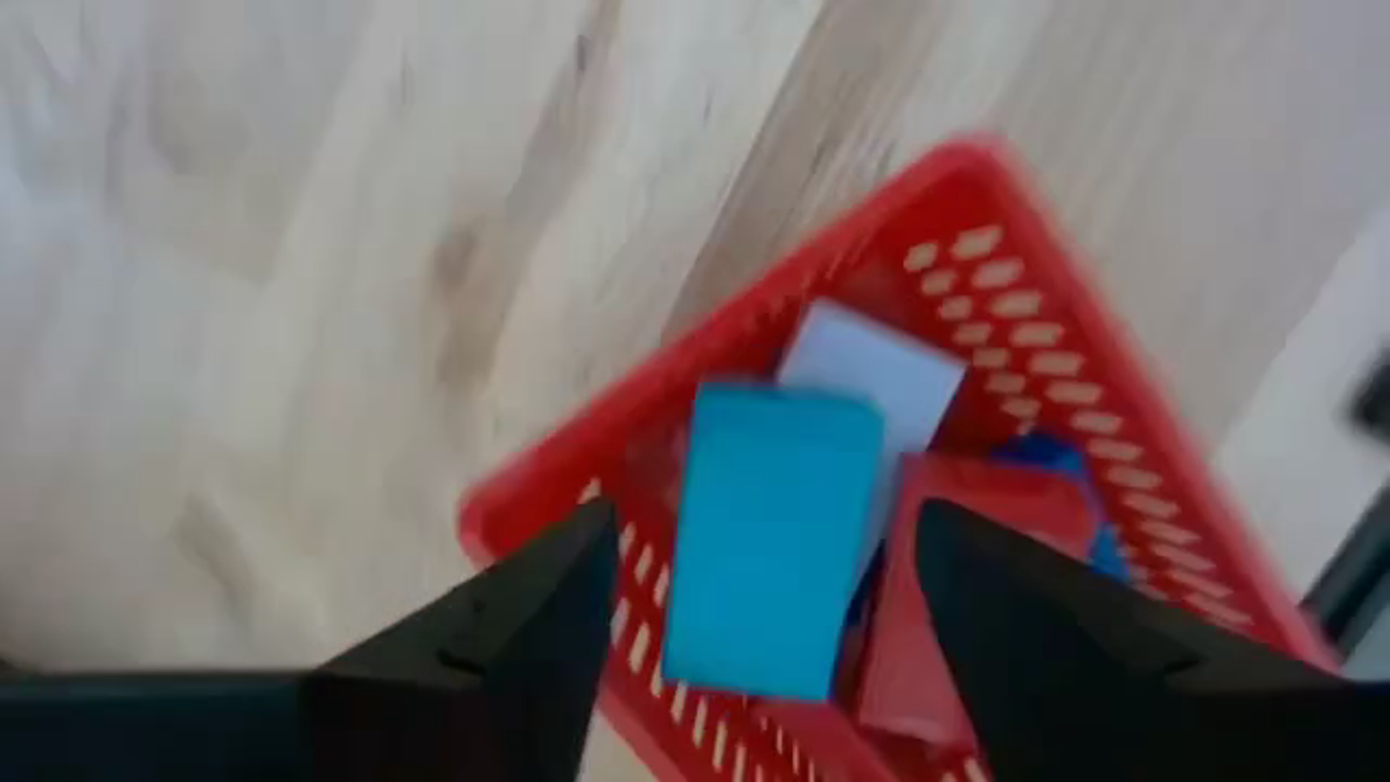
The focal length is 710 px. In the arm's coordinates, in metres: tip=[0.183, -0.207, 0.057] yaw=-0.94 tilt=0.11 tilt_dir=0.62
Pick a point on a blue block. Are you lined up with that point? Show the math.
Blue block: pixel (772, 533)
Going straight down, the gripper lands at: (757, 480)
Error right in the picture ≈ 0.003 m
Error up in the picture ≈ -0.011 m
Picture right, in the arm's axes = (cos(yaw), sin(yaw)) = (cos(-0.94), sin(-0.94)) = (0.590, -0.808)
Picture up, in the arm's axes = (-sin(yaw), cos(yaw)) = (0.808, 0.590)
Move = error right × picture right + error up × picture up = 0.003 × (0.590, -0.808) + (-0.011) × (0.808, 0.590) = (-0.007, -0.009) m
Target = tip + move = (0.183, -0.207) + (-0.007, -0.009) = (0.176, -0.216) m
Distance to move = √((-0.007)² + (-0.009)²) = 0.011 m
Lined up (within 0.02 m)? 0.011 < 0.02, so yes
